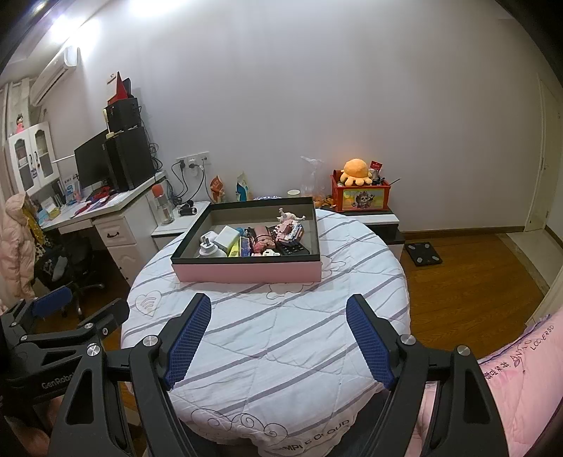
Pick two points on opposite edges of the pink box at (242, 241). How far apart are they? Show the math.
Real size ≈ 29.8 cm
Edge pixels: (180, 244), (318, 239)
Apparent size = √((318 − 180)² + (244 − 239)²) = 138 px
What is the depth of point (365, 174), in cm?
112.5
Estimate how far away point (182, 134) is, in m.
1.209
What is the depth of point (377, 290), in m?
0.332
